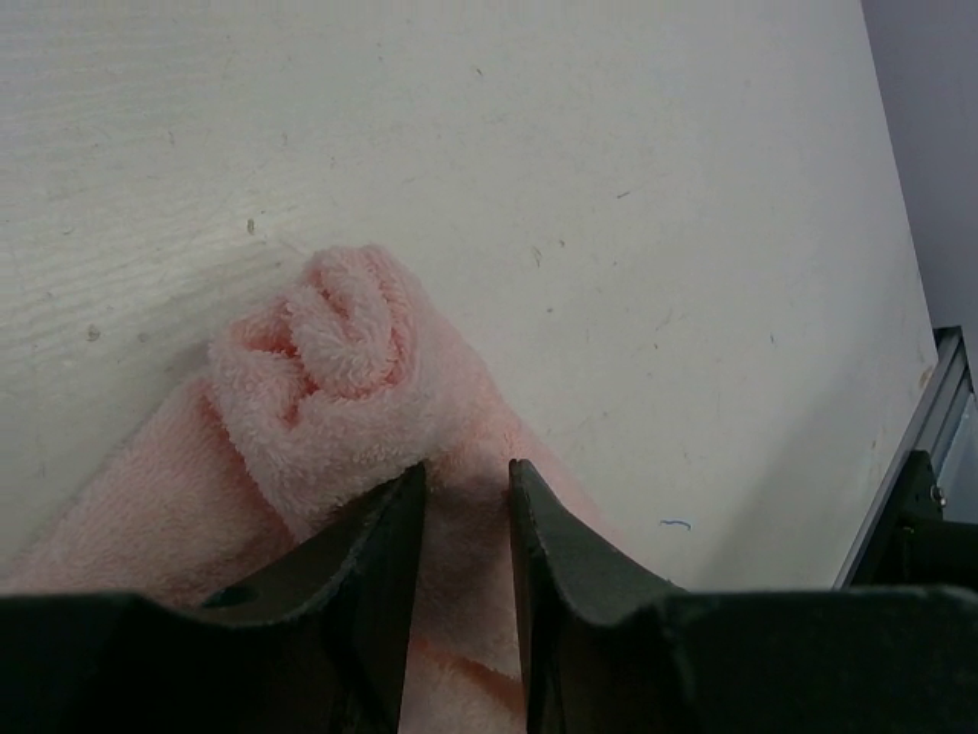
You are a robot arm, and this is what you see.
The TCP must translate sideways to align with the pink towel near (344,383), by 2.3 cm to the left.
